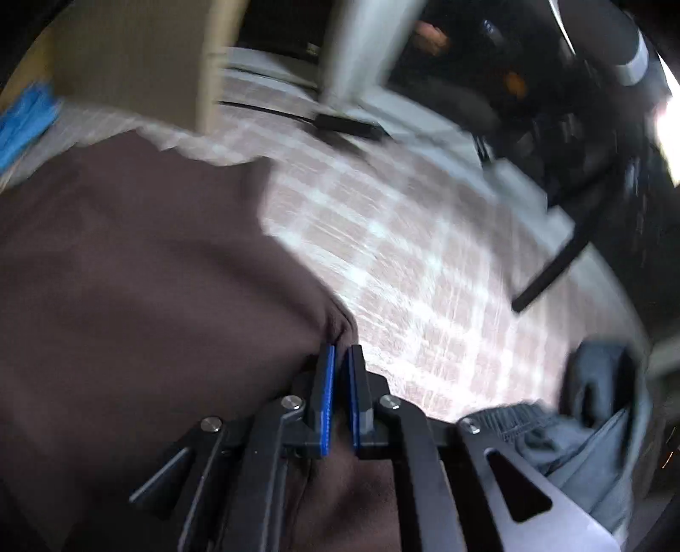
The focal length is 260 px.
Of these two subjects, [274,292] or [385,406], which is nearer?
[385,406]

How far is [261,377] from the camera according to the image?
11.8cm

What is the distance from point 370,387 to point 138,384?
0.391 ft

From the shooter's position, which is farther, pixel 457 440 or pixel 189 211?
pixel 189 211

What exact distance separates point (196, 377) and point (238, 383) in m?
0.02

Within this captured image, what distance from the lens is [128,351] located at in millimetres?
102

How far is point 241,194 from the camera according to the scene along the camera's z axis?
0.16m

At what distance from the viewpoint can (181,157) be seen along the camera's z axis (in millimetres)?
157

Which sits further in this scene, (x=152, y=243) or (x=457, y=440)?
(x=152, y=243)

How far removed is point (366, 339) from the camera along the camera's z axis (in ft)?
0.50

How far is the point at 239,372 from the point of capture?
117 mm

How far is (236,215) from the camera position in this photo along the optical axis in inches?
5.79

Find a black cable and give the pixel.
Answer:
(341, 125)

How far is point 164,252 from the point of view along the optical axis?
127 millimetres

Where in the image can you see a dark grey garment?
(595, 424)

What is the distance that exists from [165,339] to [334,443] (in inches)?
3.96

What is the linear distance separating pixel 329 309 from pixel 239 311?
0.05 metres

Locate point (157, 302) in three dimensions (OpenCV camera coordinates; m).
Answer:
(-0.099, 0.012, 0.115)

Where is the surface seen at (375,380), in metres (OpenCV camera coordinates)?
(0.014, 0.039, 0.095)
